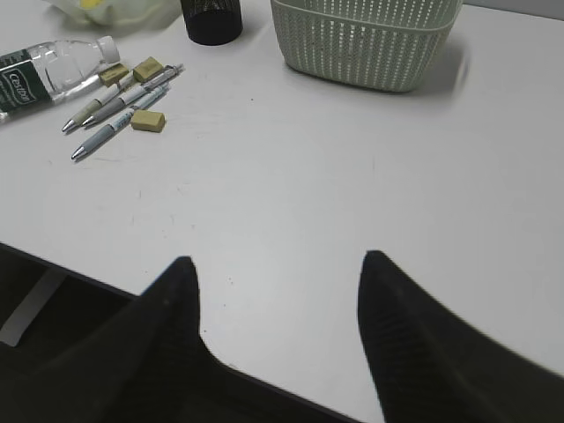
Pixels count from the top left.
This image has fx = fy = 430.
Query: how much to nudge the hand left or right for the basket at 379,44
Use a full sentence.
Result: In the left-right direction, the basket at 379,44 is displaced from the claw by 11.2 centimeters to the right.
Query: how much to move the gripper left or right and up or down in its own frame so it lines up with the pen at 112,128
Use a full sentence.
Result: To line the gripper up with the pen at 112,128 in its own frame, it should move 18.1 centimeters to the left and 6.0 centimeters down.
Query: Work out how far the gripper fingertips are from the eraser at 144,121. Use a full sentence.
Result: The straight-line distance between the gripper tips and the eraser at 144,121 is 41.2 centimeters.
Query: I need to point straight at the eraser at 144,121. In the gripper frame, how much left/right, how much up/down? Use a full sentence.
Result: The sideways and vertical offset from the gripper's axis to the eraser at 144,121 is 14.5 centimeters to the left and 5.2 centimeters down.
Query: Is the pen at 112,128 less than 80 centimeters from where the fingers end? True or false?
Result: True.
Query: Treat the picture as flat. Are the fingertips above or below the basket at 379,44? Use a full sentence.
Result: In the picture, the fingertips are below the basket at 379,44.
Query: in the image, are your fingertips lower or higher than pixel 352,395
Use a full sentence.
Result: In the image, the fingertips appear higher than pixel 352,395.
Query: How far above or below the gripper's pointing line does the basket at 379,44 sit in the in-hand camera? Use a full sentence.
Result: In the tool frame, the up-or-down offset from the tool line to the basket at 379,44 is 2.9 centimeters up.
